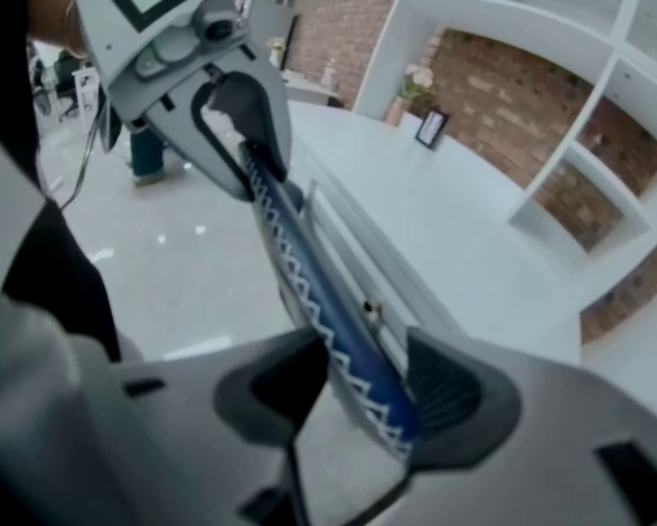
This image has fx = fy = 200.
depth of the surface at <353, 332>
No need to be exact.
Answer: Close to 98 mm.
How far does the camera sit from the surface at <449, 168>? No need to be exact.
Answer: 506 mm or so.
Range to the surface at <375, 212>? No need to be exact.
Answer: 258 mm.
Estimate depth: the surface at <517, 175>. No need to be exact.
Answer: About 435 mm from the camera.
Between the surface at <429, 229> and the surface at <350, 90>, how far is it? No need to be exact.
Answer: About 1300 mm apart.
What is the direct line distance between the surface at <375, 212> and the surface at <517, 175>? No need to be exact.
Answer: My estimate is 649 mm.
